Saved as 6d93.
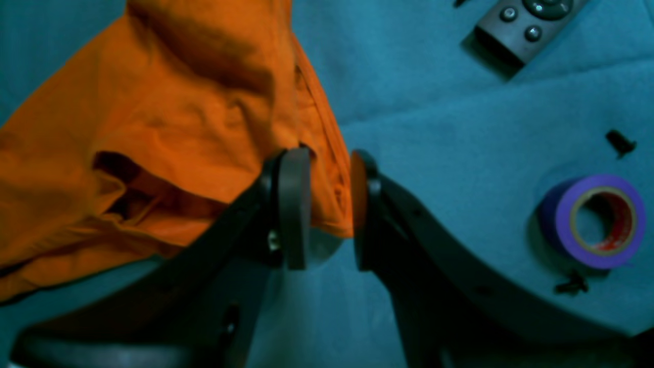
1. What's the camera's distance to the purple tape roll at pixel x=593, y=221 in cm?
16.4 centimetres
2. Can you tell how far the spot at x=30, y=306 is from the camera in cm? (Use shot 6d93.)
21.3 centimetres
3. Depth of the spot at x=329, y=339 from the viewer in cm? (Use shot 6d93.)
18.1 centimetres
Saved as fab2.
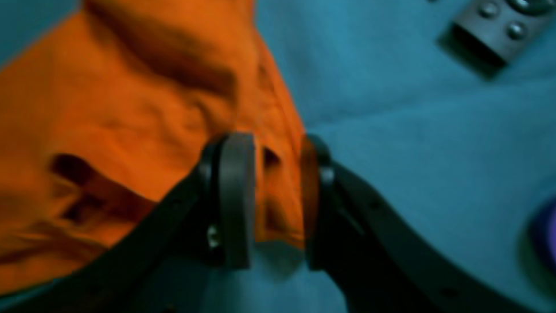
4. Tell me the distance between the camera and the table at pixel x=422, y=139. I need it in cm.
18.4 centimetres
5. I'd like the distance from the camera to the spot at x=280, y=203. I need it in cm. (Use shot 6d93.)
8.7 centimetres
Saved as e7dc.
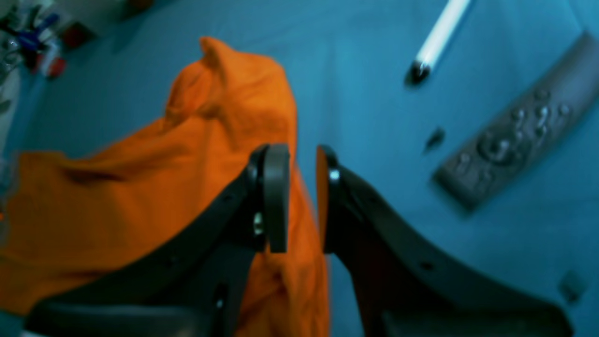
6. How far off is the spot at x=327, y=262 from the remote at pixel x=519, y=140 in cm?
16.4 centimetres
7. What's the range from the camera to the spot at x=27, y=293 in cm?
31.1 centimetres
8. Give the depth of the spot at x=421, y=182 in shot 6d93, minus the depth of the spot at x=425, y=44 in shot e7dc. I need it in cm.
-3.8 centimetres
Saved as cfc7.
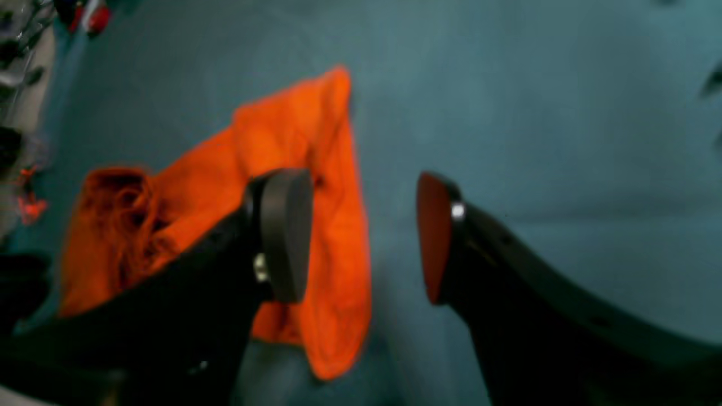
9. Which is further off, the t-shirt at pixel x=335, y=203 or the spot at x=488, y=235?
The t-shirt at pixel x=335, y=203
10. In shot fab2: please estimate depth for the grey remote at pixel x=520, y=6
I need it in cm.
17.2 centimetres
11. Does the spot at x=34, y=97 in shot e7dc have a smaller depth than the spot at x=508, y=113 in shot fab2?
No
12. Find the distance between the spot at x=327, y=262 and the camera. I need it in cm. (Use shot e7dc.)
21.3 centimetres
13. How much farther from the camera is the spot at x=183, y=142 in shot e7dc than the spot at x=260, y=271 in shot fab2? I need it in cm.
10.5 centimetres
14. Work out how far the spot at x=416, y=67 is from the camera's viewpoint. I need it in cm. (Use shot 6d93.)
18.1 centimetres
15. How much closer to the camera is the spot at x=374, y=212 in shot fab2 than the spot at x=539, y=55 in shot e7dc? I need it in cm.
11.8 centimetres
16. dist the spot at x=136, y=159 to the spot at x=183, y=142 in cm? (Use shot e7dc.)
6.5 centimetres
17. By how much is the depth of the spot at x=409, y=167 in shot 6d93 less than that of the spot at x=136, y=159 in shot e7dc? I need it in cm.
12.2 centimetres
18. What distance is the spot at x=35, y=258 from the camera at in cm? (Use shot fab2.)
17.9 centimetres
